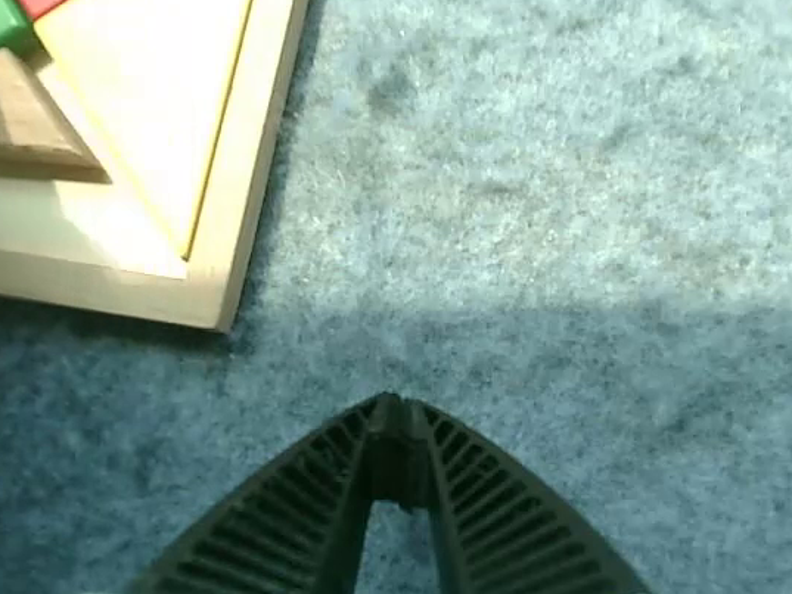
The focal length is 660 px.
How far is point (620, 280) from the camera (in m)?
0.142
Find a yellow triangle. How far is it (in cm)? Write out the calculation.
Pixel: (143, 44)
Endpoints: (48, 51), (227, 95)
Size in the image = sqrt((227 - 48)**2 + (95 - 51)**2) = 184 px
Physical size ~ 4.3 cm
Depth = focal length * physical size / size in the image = 660 * 4.3 / 184 = 15.4 cm
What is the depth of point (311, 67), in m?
0.156
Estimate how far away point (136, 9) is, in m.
0.151
